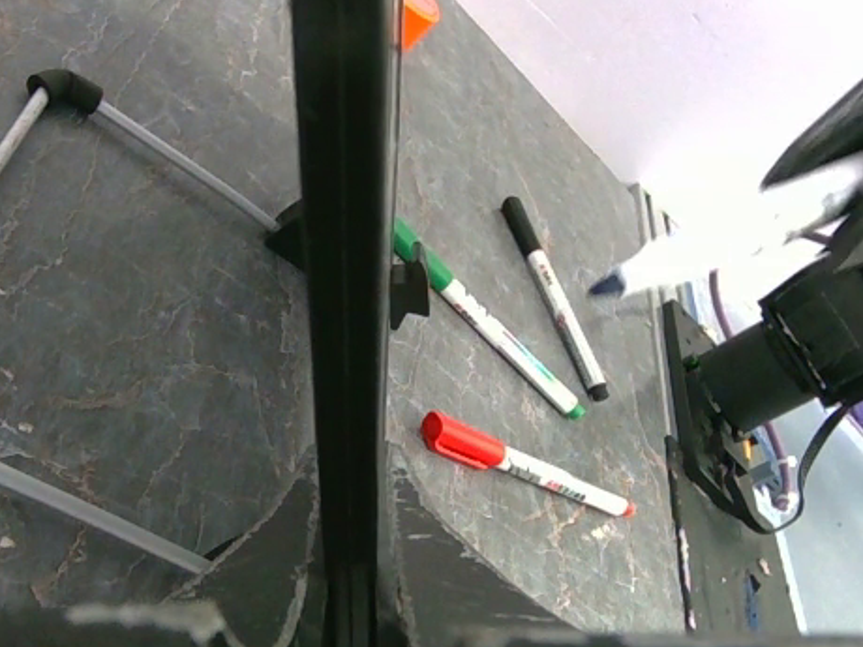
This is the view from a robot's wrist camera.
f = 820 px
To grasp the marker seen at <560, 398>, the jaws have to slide right.
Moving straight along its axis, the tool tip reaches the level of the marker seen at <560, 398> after 167 mm.
